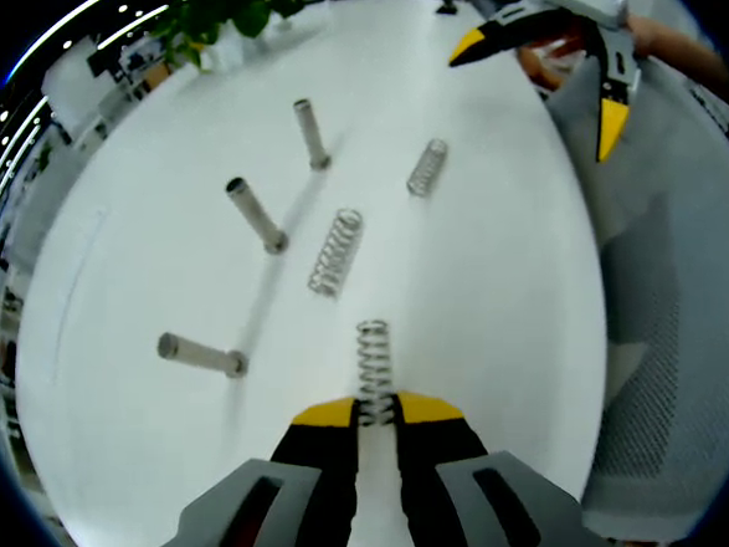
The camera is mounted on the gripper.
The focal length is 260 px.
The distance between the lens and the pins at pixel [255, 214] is 132 mm.
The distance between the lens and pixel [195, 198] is 203 mm.
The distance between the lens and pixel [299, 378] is 129 mm.
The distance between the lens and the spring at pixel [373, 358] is 129 mm.
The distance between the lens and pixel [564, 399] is 103 mm.
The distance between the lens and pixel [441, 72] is 258 mm.
